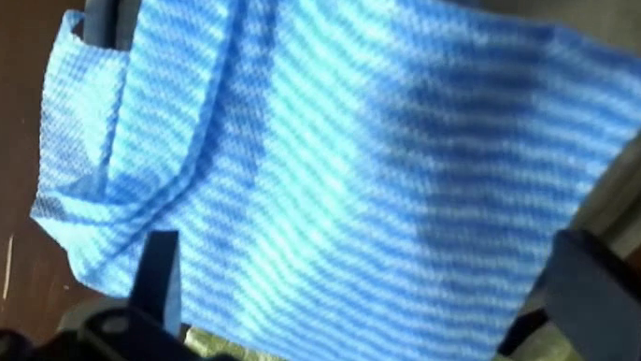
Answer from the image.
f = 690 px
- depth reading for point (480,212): 7.2 inches
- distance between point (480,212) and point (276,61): 2.7 inches
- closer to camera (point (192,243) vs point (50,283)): Point (192,243)
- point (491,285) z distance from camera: 7.5 inches
